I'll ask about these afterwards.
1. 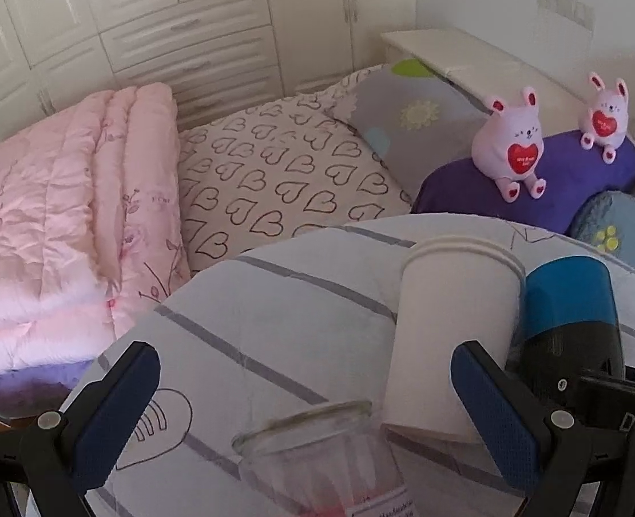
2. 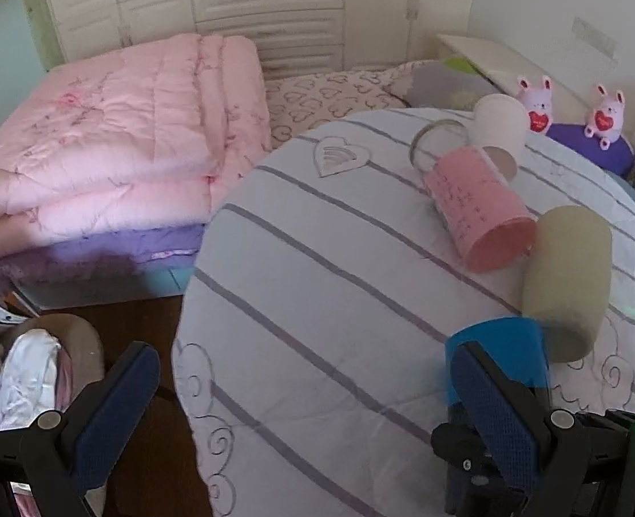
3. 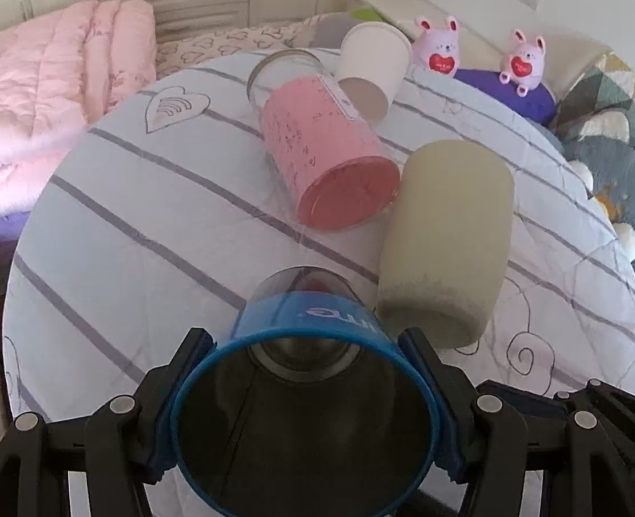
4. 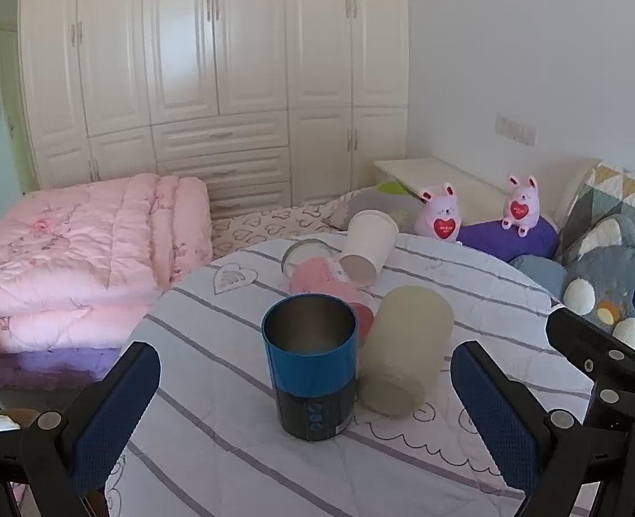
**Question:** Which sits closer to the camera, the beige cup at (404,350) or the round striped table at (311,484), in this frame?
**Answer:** the round striped table

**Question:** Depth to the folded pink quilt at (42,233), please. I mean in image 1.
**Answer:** 54.9 centimeters

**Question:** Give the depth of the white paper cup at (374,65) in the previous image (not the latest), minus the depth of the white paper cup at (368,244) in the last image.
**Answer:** -17.2 centimeters

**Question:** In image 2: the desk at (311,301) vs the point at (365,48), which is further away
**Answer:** the point at (365,48)

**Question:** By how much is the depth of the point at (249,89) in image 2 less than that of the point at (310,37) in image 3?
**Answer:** 15.5 centimeters

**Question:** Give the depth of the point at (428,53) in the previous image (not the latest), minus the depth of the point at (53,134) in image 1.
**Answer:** -24.9 centimeters

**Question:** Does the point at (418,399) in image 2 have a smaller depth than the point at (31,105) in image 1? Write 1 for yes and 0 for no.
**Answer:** 1

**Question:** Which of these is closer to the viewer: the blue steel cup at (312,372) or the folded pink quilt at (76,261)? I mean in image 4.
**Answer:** the blue steel cup

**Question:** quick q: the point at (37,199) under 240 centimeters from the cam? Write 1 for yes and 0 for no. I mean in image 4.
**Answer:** 1

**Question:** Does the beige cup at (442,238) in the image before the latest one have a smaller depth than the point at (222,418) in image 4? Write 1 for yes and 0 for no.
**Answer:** 1

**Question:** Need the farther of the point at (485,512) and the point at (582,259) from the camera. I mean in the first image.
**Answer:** the point at (582,259)

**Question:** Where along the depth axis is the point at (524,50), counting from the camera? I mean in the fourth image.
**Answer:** 105.2 centimeters

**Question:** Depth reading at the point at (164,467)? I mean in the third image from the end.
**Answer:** 75.6 centimeters

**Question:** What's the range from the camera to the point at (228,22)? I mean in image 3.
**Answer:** 148.3 centimeters

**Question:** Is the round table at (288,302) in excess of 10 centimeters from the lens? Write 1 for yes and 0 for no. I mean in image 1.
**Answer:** 1

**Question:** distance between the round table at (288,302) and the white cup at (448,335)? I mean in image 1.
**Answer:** 10.8 centimeters

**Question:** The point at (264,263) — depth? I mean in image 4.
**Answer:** 48.1 centimeters

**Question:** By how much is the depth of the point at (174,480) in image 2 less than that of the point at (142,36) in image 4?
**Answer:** 67.9 centimeters

